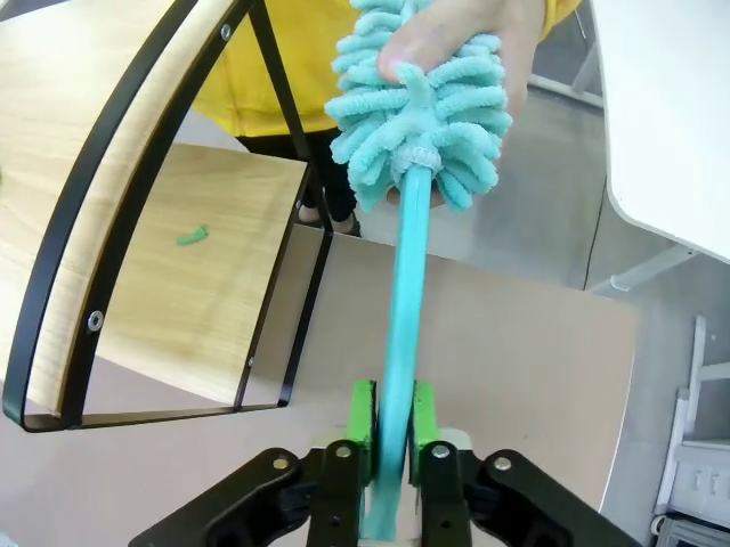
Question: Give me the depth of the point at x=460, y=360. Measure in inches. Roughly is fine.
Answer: Depth: 17 inches.

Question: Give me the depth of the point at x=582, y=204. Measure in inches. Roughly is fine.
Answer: Depth: 55 inches.

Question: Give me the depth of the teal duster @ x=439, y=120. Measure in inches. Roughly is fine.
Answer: Depth: 5 inches.

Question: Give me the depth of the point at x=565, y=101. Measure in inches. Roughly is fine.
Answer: Depth: 59 inches.

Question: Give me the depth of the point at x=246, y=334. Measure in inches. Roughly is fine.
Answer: Depth: 11 inches.

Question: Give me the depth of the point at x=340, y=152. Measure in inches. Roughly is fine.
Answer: Depth: 6 inches.

